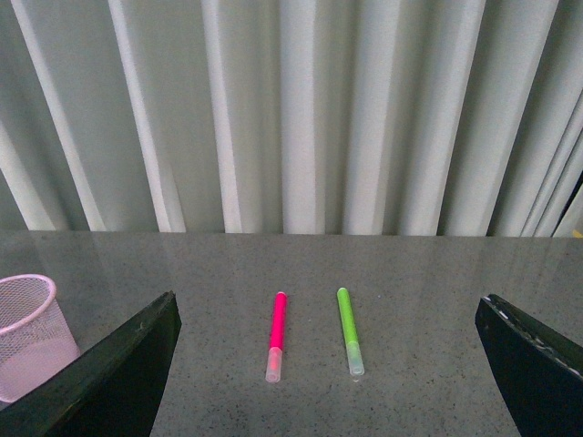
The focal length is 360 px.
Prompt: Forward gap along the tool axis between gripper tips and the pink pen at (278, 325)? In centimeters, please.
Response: 24.4

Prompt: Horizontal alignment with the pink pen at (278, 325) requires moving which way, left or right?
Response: left

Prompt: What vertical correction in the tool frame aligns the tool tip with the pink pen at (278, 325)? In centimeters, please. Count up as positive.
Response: -26.0

